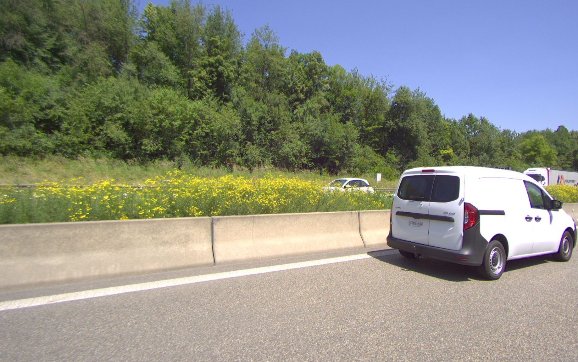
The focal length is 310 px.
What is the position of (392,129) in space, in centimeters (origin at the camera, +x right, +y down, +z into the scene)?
(1709, -821, 5086)

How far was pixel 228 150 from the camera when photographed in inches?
1245

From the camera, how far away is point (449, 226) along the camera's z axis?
4387mm

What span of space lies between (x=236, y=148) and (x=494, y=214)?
2798 centimetres

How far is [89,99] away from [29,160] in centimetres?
701

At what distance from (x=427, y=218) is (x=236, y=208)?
3429 millimetres

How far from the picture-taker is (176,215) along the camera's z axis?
5340 millimetres

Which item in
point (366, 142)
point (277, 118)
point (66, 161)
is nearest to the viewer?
point (66, 161)

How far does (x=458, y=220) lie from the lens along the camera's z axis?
4.47 meters

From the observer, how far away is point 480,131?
231 feet

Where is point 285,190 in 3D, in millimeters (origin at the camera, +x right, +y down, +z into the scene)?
(-82, 194, 6942)

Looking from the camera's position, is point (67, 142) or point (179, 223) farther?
point (67, 142)

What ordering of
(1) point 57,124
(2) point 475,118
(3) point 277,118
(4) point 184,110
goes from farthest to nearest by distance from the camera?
(2) point 475,118 > (3) point 277,118 > (4) point 184,110 > (1) point 57,124

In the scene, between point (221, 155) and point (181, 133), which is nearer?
point (181, 133)

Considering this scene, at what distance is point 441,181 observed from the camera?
177 inches

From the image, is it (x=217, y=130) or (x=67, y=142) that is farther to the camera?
(x=217, y=130)

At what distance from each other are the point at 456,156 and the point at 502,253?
222 ft

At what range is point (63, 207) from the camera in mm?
5201

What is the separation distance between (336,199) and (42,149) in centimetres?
2835

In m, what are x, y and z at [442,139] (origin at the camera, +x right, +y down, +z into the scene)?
(30.42, -7.94, 60.70)

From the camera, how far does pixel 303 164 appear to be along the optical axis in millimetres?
41535

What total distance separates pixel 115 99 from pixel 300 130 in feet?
72.1

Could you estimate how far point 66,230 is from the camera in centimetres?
454
